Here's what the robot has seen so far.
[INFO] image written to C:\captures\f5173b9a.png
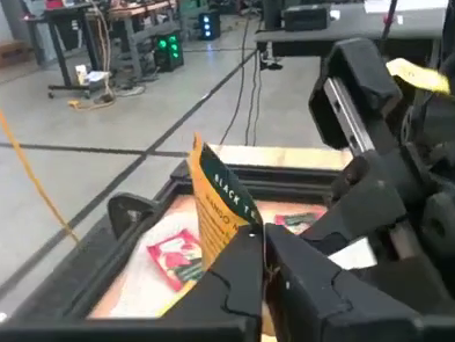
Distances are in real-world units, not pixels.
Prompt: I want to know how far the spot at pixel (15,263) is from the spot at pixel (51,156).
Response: 1.23 metres

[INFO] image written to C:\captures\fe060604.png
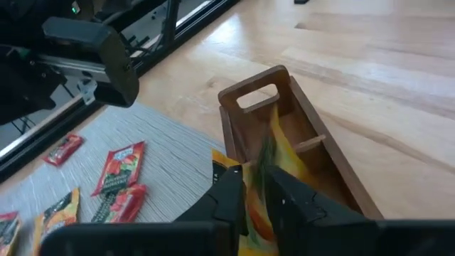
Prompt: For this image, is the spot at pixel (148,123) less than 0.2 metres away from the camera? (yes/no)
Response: no

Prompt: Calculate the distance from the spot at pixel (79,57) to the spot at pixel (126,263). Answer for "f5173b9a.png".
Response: 4.49 metres

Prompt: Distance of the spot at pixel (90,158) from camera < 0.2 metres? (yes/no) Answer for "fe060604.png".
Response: no

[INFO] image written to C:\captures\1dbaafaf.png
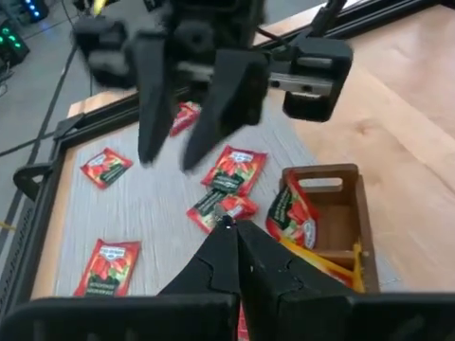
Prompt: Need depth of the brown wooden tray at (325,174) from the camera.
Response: 0.31 metres

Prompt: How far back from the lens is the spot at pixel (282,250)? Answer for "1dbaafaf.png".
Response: 0.08 metres

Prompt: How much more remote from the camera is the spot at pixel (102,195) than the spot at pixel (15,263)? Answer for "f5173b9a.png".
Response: 0.49 metres

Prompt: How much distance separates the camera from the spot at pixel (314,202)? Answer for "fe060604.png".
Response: 0.07 metres

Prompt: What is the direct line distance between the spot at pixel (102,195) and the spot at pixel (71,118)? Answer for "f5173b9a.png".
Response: 1.63 metres

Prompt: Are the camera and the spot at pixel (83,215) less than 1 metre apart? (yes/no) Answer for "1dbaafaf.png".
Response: yes

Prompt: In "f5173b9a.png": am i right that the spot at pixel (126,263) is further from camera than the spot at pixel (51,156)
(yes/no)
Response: no

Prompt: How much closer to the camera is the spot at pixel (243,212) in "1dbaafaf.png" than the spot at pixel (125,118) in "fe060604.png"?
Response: 0.06 metres

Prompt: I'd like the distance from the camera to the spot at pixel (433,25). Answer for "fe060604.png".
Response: 0.25 metres

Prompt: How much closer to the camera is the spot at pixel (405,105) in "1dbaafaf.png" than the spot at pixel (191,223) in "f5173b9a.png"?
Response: 0.10 metres

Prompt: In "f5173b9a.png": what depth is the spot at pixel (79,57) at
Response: 4.38 metres

